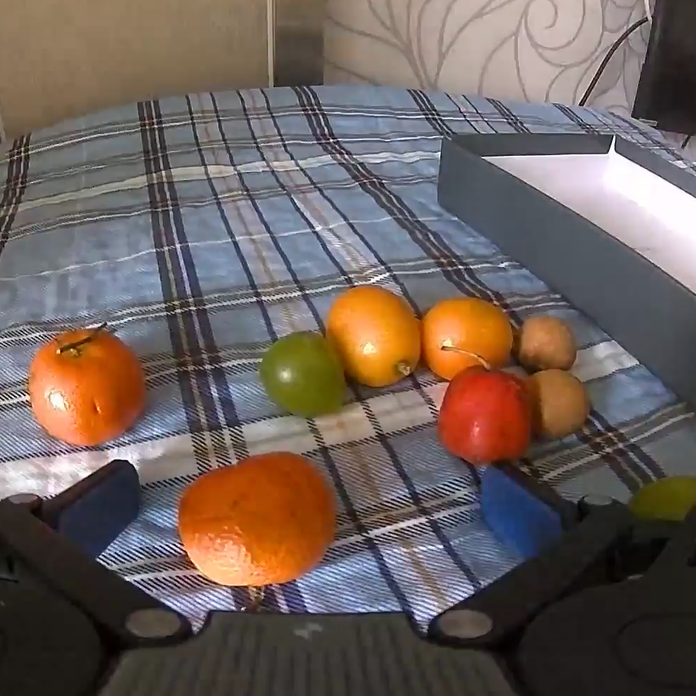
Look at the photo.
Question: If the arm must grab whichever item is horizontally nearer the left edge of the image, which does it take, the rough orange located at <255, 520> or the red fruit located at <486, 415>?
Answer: the rough orange

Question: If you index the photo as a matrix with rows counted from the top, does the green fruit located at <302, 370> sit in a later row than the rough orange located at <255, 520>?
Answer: no

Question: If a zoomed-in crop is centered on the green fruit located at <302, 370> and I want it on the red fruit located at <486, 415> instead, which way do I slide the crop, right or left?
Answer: right

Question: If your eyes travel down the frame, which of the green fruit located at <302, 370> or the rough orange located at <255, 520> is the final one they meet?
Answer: the rough orange

